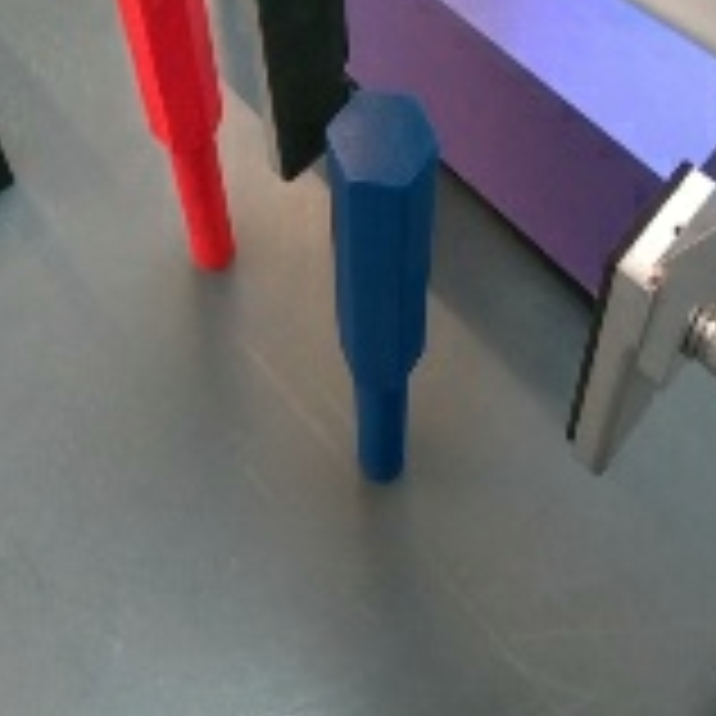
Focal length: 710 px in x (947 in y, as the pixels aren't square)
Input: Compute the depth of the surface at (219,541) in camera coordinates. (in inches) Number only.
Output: 8.4
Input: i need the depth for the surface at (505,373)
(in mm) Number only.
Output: 236
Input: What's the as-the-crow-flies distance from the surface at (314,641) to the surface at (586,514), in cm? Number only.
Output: 8.8
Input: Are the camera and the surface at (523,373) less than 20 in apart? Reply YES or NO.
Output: YES
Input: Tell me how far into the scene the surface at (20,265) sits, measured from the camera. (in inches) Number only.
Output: 10.3
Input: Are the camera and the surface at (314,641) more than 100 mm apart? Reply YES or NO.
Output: YES
